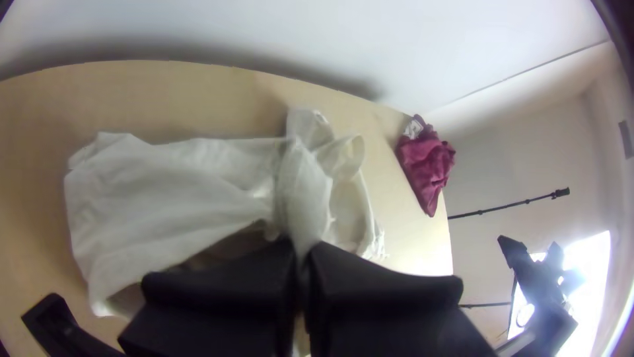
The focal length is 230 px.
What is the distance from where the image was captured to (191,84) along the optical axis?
0.820 feet

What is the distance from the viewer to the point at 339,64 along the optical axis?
1.651 ft

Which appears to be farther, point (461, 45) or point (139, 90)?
point (461, 45)

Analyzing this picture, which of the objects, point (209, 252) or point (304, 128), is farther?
point (304, 128)

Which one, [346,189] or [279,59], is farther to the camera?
[279,59]

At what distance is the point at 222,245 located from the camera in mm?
210

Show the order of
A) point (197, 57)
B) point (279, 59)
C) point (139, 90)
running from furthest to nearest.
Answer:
point (279, 59), point (197, 57), point (139, 90)

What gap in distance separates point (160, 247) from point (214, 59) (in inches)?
14.96

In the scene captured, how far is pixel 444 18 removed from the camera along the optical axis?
12.83 inches

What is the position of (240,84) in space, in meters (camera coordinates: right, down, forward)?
(-0.086, -0.138, 0.293)

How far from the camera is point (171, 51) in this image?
326 millimetres

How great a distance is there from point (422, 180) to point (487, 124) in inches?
47.50

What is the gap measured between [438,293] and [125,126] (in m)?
0.286

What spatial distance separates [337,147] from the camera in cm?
29.5

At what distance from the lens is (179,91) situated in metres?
0.239

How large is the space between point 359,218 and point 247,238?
0.503 feet

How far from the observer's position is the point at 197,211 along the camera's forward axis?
0.647 ft

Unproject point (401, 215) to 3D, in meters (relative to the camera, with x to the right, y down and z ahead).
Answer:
(0.215, 0.069, 0.454)

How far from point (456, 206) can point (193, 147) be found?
1.470 meters

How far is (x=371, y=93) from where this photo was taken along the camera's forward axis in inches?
26.69

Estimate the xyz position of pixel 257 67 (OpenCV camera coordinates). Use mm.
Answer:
(-97, -259, 458)

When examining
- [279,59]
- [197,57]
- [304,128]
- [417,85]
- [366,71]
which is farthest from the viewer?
[417,85]

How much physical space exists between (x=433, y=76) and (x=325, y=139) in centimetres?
57.1
